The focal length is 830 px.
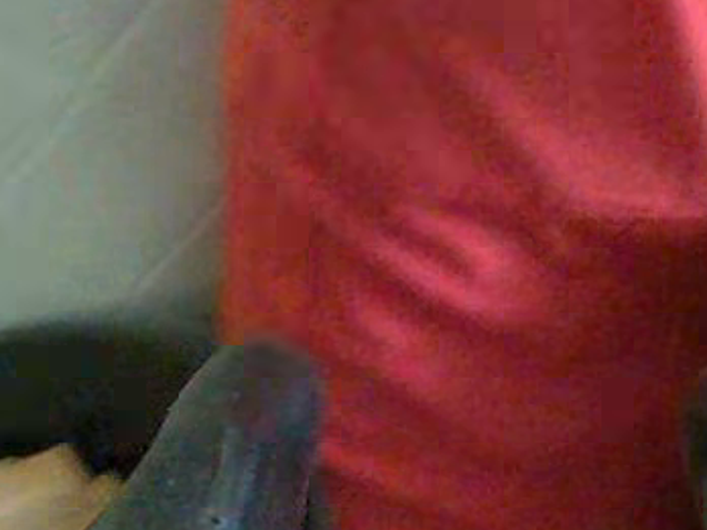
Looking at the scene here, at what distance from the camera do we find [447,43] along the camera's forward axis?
28.8 centimetres

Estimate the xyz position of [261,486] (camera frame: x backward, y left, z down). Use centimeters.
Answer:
(-7.1, 0.8, 1.9)

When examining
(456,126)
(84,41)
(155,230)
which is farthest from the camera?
(155,230)

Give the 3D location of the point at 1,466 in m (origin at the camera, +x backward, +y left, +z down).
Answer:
(-0.538, 0.224, 0.129)

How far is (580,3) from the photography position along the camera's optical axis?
27.9 centimetres

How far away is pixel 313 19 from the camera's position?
0.289m

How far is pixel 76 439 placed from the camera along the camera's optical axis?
1.808 feet

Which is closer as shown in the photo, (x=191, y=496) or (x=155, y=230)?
(x=191, y=496)

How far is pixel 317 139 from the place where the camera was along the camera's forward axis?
321 millimetres

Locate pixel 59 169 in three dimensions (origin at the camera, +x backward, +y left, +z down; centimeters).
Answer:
(-46.4, 15.6, -5.0)

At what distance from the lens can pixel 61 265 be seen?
506mm

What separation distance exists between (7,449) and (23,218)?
165 millimetres

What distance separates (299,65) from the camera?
0.988 ft

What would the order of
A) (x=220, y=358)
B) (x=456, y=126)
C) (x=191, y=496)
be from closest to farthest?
(x=191, y=496) → (x=220, y=358) → (x=456, y=126)

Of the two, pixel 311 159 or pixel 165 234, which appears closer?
pixel 311 159

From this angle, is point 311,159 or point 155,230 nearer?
point 311,159

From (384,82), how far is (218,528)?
9.95 inches

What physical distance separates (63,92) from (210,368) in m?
0.382

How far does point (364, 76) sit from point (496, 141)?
0.060m

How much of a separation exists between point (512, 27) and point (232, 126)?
119mm

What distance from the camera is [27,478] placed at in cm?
53.3

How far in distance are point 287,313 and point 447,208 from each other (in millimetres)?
91

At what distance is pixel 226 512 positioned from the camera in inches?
2.58
